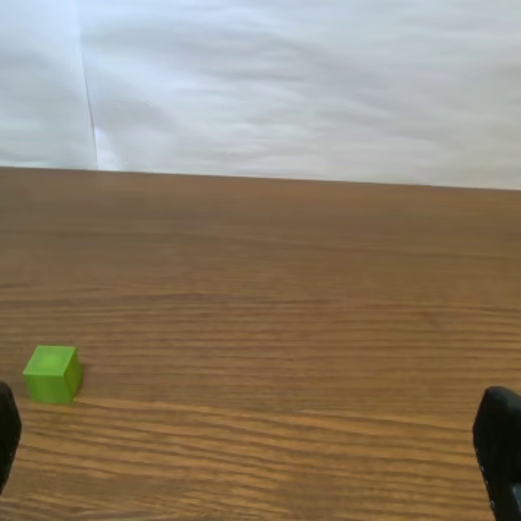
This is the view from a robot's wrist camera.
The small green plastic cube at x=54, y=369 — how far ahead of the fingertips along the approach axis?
15.7 cm
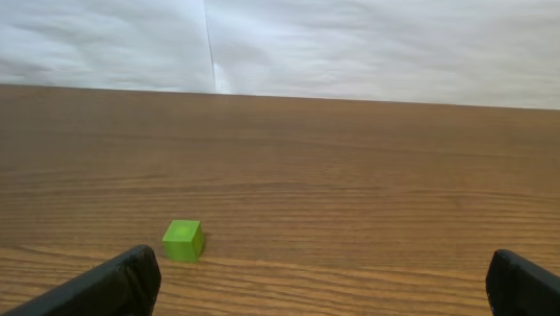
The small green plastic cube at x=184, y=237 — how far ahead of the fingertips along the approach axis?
15.7 cm
